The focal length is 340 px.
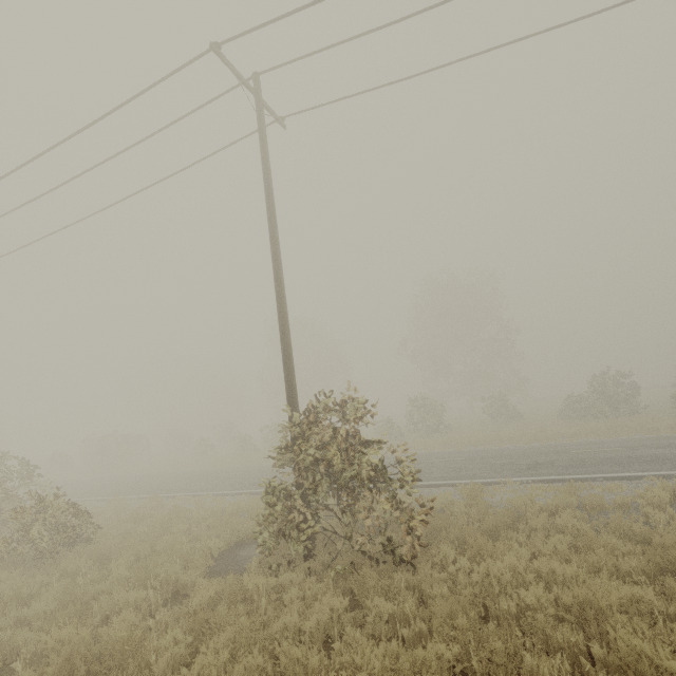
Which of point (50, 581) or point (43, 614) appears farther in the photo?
point (50, 581)

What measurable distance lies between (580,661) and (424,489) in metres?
8.01

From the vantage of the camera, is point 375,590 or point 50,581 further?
point 50,581

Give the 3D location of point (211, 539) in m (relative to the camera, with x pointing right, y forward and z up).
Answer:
(-3.43, 9.17, -5.46)

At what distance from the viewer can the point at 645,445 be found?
13250mm

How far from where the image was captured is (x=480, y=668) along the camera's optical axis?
3.79m

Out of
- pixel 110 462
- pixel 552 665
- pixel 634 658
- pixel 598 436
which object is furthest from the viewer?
pixel 110 462

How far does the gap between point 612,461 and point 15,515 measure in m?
17.7

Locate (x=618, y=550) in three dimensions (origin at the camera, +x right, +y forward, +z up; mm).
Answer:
(4764, 5742, -3616)

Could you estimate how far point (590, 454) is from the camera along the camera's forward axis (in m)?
12.9

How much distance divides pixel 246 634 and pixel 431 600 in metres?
2.84

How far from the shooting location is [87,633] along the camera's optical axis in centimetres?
478

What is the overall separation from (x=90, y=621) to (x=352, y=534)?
4980 mm

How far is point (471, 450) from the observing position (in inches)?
687

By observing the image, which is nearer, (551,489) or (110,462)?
(551,489)

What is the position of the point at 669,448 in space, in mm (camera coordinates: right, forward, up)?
(12024, 12273, -4008)

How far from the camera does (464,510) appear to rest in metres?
8.70

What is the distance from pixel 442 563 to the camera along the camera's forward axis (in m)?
6.72

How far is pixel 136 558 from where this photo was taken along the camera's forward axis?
8.56 meters

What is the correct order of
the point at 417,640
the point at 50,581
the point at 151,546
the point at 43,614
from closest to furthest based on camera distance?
1. the point at 417,640
2. the point at 43,614
3. the point at 50,581
4. the point at 151,546

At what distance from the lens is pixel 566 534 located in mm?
6797
